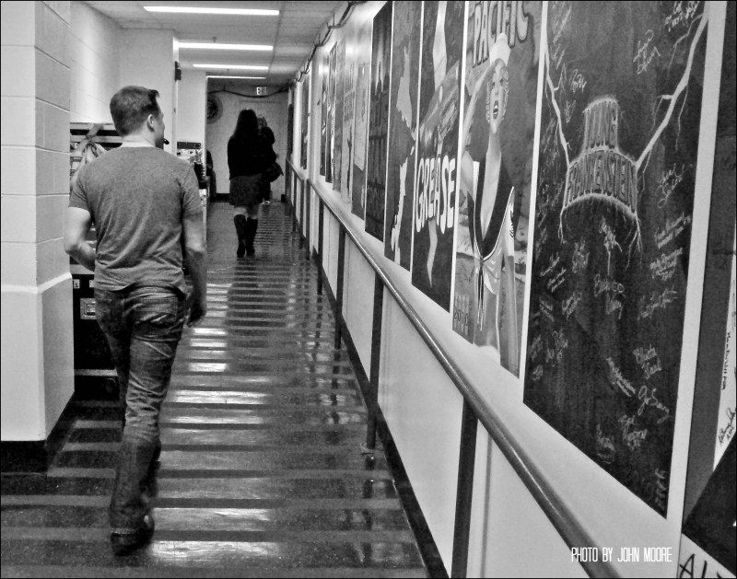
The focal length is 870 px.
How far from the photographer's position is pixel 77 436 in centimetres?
353

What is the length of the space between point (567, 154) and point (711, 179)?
46 centimetres

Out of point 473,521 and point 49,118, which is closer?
point 473,521

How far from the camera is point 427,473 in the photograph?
2.72 meters

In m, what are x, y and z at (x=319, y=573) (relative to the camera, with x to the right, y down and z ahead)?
(-0.13, 0.78, 2.37)

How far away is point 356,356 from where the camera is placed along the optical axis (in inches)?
191

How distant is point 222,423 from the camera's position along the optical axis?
3836 mm

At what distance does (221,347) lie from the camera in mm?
5270

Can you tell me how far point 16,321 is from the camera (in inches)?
61.8

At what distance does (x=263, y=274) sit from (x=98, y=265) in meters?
5.70

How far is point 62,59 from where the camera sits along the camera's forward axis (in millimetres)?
3055

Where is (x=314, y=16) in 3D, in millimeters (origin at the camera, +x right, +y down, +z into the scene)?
(-521, -2644, 8359)

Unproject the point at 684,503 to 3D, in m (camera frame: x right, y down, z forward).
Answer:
(0.40, 0.27, 1.08)

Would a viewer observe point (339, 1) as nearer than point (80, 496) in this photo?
No

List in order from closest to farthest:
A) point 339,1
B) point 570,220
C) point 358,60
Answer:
point 570,220, point 358,60, point 339,1

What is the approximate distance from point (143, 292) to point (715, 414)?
181cm

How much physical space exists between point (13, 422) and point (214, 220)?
12.3 m

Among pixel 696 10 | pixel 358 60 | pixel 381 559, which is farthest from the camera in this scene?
pixel 358 60

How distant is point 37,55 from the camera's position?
2.56 m

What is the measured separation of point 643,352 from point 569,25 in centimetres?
64

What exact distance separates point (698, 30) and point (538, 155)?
2.00 ft

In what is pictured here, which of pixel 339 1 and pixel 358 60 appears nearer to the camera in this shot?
pixel 358 60

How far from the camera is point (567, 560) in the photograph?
1.39 metres
